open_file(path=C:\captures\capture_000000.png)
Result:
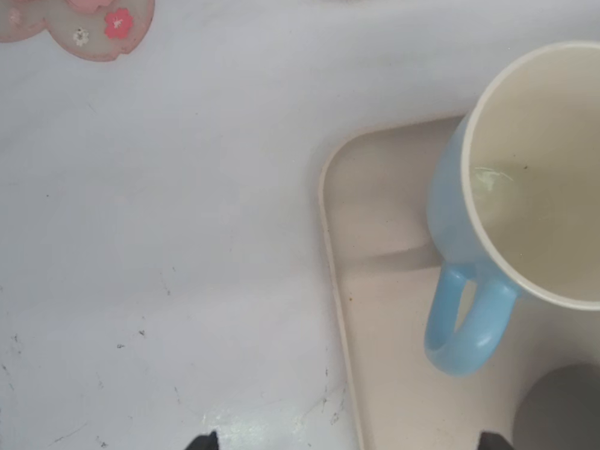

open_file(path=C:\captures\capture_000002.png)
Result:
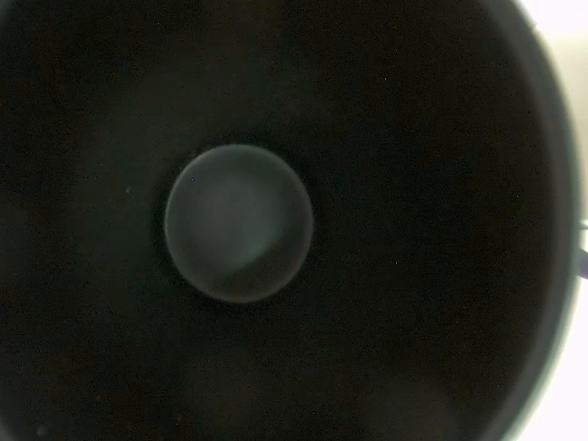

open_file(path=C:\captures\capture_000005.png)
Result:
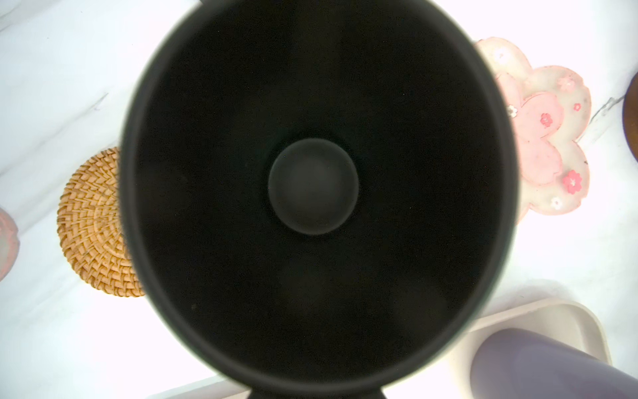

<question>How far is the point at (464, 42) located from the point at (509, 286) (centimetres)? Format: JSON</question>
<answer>{"result_cm": 21.6}</answer>
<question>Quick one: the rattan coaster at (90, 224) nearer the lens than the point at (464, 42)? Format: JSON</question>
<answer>{"result": false}</answer>
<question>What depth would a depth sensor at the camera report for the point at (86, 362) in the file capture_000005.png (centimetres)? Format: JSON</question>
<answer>{"result_cm": 17.0}</answer>
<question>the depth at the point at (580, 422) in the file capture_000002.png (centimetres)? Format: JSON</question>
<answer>{"result_cm": 25.5}</answer>
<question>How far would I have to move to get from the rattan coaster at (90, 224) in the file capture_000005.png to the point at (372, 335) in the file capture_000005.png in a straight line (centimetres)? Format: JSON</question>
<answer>{"result_cm": 21.3}</answer>
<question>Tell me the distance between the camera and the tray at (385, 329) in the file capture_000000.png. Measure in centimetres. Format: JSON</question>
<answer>{"result_cm": 22.1}</answer>
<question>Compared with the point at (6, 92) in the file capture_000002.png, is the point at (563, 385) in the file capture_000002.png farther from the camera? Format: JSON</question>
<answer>{"result": true}</answer>
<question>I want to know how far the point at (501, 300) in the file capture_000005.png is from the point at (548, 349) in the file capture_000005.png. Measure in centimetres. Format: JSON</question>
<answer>{"result_cm": 3.9}</answer>
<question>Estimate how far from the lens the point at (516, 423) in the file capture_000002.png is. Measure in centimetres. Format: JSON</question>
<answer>{"result_cm": 5.5}</answer>
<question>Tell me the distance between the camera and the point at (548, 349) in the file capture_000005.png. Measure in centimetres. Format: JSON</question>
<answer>{"result_cm": 15.1}</answer>
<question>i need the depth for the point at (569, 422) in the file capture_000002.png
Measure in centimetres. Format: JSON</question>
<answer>{"result_cm": 25.4}</answer>
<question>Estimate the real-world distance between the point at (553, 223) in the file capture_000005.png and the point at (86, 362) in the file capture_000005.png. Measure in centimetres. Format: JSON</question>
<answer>{"result_cm": 39.0}</answer>
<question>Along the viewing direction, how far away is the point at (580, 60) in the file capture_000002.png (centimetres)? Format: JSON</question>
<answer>{"result_cm": 19.8}</answer>
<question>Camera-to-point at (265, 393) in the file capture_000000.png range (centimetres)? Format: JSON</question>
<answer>{"result_cm": 22.7}</answer>
